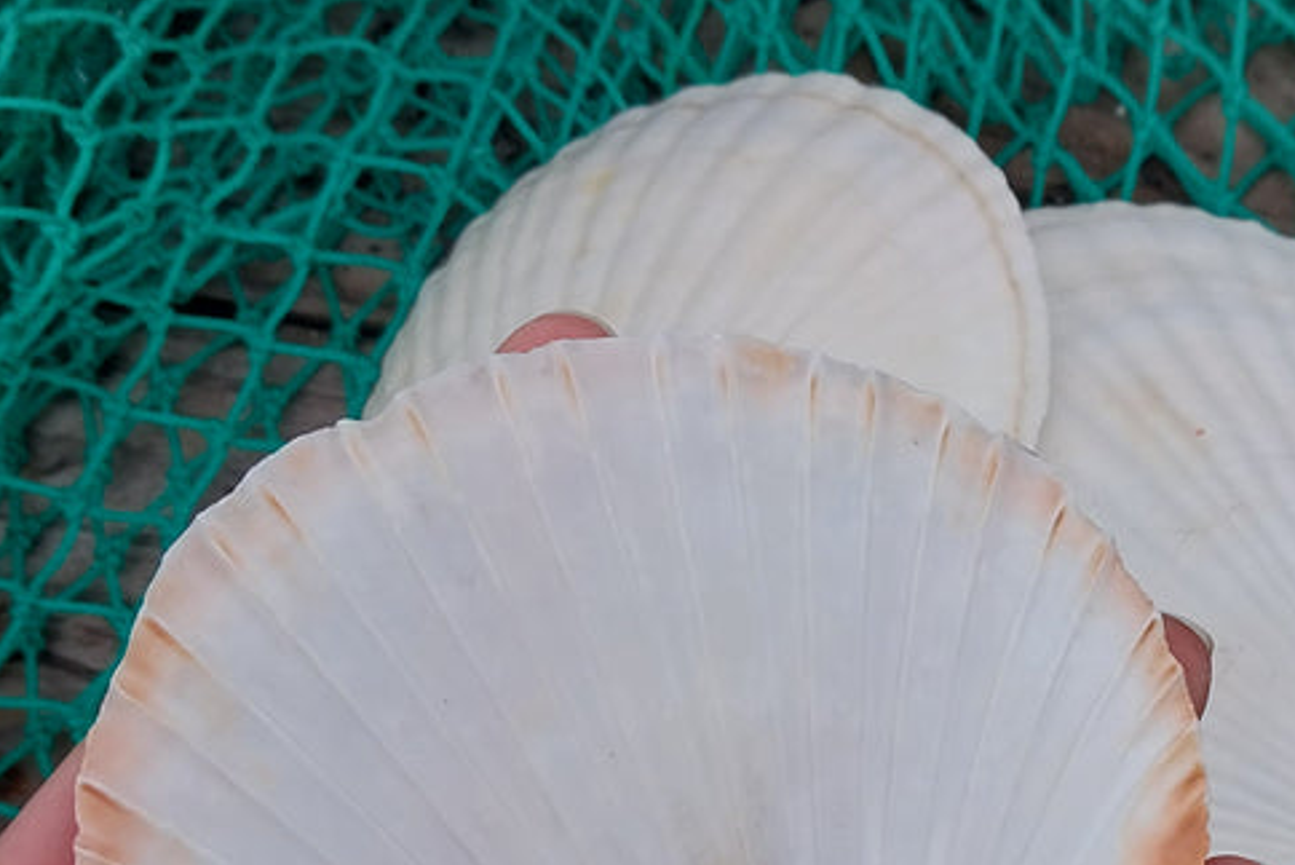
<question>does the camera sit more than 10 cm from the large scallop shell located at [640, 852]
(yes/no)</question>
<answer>Yes.</answer>
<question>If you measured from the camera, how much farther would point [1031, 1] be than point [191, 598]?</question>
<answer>My estimate is 11.4 cm.</answer>
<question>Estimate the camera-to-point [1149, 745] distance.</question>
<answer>Close to 29.6 cm.</answer>
